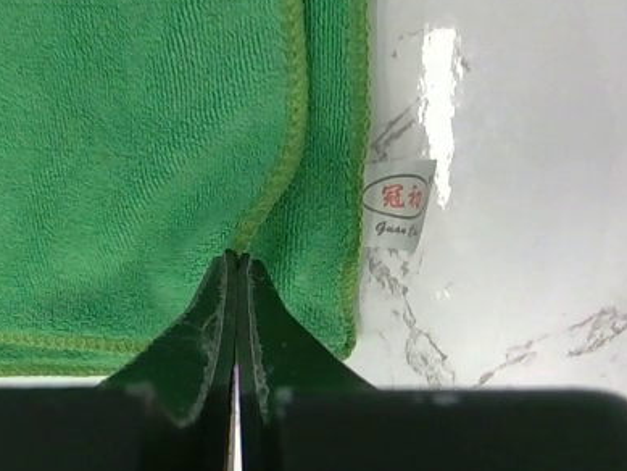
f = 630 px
**Question:** From this photo, how wide is the small white label? Reply in plain English.
**Answer:** The small white label: about 0.7 inches.

**Question:** What is the depth value of the green towel at (49, 34)? Reply in plain English.
**Answer:** Around 6.4 inches.

**Question:** Depth of the small white label from the viewer? Reply in plain English.
**Answer:** I'd say 6.7 inches.

